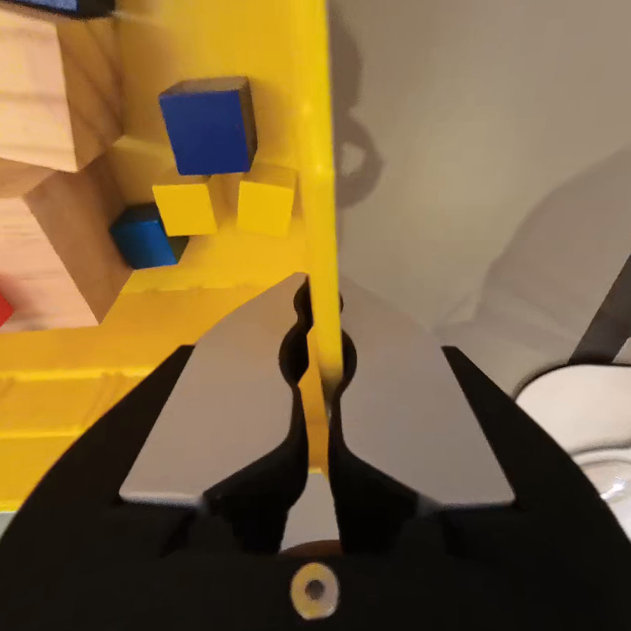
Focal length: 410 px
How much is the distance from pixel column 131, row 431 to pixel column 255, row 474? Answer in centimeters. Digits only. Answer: 2.5
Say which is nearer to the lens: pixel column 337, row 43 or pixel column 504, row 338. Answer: pixel column 337, row 43
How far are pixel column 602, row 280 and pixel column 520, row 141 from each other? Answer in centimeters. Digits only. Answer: 8.7
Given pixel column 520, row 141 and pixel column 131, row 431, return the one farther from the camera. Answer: pixel column 520, row 141
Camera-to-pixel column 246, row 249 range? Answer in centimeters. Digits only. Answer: 18.1
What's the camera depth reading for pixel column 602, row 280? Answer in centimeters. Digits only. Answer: 19.4
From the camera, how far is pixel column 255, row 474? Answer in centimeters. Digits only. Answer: 6.7
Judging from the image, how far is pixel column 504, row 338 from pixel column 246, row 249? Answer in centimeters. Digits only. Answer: 14.5
